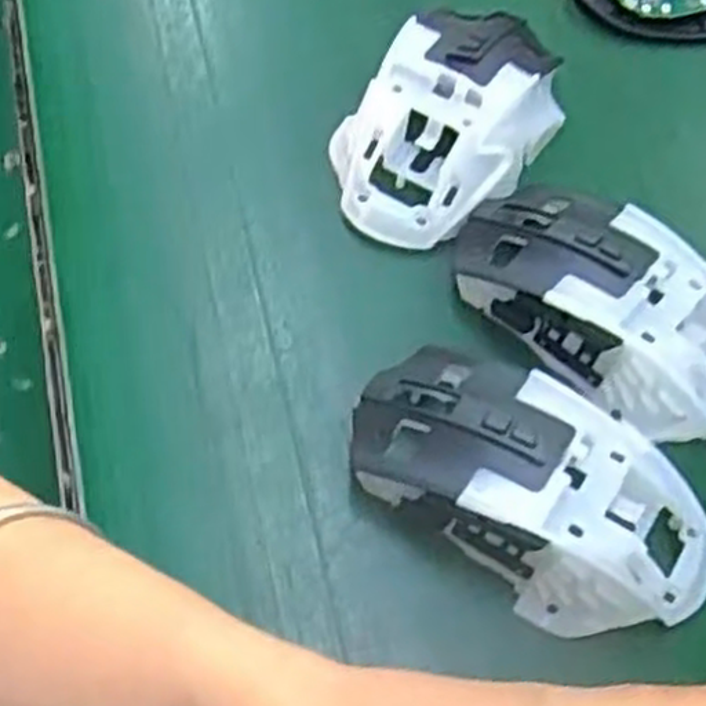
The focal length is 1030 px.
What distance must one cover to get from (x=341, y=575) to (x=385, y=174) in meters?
0.150

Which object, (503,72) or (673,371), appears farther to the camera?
(503,72)

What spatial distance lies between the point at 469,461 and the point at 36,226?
190 mm

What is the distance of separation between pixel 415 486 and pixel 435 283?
93 mm

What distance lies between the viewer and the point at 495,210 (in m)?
0.365

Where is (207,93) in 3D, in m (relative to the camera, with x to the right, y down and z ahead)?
(-0.058, -0.103, 0.417)

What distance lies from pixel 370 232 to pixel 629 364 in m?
0.109

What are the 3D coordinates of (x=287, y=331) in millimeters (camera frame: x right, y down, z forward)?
(-23, -7, 358)

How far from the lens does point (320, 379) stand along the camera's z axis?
1.144 ft

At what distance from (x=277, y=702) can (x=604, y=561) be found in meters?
0.127

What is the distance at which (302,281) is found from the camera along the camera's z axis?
37.4 centimetres

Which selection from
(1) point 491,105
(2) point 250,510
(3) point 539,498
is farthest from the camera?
(1) point 491,105

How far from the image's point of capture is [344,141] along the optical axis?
0.390 meters

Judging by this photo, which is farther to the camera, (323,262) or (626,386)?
(323,262)

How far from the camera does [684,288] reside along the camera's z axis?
341mm

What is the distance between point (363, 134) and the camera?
1.238 ft

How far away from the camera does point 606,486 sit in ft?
0.995

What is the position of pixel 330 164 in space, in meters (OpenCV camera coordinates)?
(-0.009, -0.071, 0.394)

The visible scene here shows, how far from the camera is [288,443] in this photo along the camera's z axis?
33.6 cm

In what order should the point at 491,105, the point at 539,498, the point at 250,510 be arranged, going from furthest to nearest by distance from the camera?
the point at 491,105 → the point at 250,510 → the point at 539,498

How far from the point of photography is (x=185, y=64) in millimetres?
418

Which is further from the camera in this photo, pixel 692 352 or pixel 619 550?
pixel 692 352

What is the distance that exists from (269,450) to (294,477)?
0.013 meters
